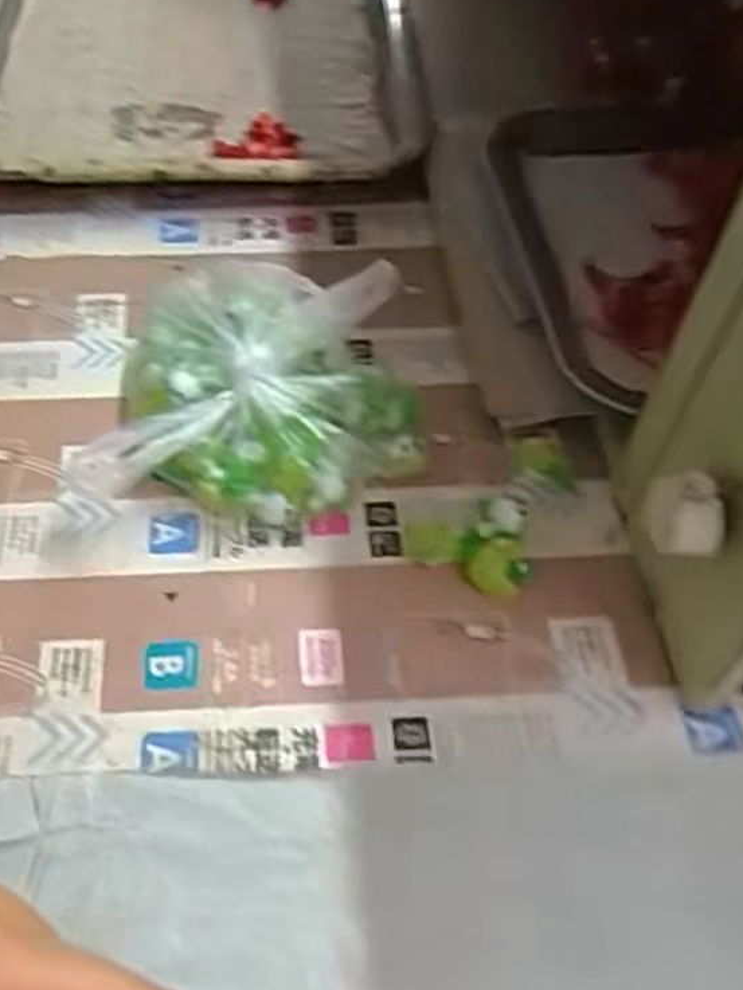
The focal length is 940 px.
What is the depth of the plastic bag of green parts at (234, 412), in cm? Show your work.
Edges: (67, 460), (418, 458)
Actual size ≈ 15.1 cm
Size in pixels = sqrt((418 - 67)^2 + (460 - 458)^2) = 351 px
Distance from the camera = focal length * actual size / size in pixels = 940 * 15.1 / 351 = 40.4 cm
